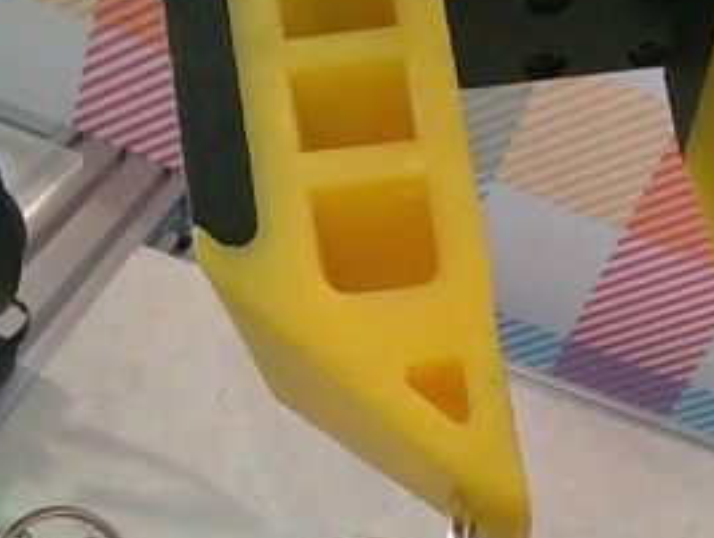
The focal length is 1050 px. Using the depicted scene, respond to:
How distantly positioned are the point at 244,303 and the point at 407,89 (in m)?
0.025

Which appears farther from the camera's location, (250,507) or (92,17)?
(92,17)

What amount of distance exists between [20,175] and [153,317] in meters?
0.138

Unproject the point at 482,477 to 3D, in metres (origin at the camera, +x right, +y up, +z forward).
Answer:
(0.011, -0.018, 0.092)

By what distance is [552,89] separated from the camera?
0.607 metres

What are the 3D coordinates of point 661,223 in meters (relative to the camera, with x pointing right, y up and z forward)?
(0.189, 0.028, 0.636)

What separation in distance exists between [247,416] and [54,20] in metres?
0.286

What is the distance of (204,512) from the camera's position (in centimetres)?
45.2

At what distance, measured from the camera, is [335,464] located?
50.0 cm

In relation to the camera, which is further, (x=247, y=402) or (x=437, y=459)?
(x=247, y=402)

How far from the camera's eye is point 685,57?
0.464 ft

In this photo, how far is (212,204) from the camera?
0.095 meters

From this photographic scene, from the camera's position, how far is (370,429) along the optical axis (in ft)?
0.314

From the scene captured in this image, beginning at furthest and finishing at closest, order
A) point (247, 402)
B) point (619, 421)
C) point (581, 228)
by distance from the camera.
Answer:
point (581, 228) > point (619, 421) > point (247, 402)

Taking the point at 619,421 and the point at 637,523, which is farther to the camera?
the point at 619,421

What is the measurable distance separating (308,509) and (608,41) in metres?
0.355

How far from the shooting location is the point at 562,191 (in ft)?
2.088

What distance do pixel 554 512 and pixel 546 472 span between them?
0.029 metres

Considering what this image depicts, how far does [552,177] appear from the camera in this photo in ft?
2.080

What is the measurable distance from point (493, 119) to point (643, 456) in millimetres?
214

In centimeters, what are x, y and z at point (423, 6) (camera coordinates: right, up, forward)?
(0.6, 2.4, 9.6)

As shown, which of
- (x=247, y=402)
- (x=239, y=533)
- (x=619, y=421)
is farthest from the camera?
(x=619, y=421)

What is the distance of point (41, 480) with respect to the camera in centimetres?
44.2
